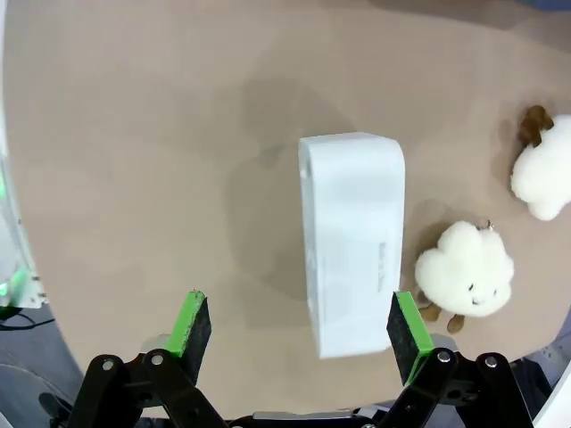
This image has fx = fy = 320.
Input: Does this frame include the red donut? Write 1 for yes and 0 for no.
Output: 0
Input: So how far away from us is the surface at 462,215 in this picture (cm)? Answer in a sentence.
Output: Measured from the camera, the surface at 462,215 is 23.7 cm away.
